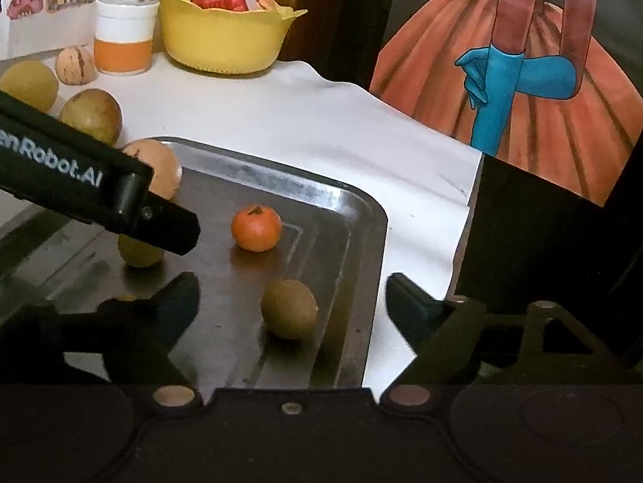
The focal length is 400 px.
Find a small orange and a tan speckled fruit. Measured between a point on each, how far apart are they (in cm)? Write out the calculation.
Small orange: pixel (256, 229), depth ≈ 22.4 cm
Tan speckled fruit: pixel (289, 306), depth ≈ 17.2 cm
Offset in the image plane ≈ 3.4 cm
Depth offset = 22.4 - 17.2 = 5.2 cm
Straight-line distance = √(offset in the image plane² + depth offset²) = √(3.4² + 5.2²) = 6.2 cm
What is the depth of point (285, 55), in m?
0.658
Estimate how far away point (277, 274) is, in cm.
22.2
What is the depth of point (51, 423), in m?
0.042
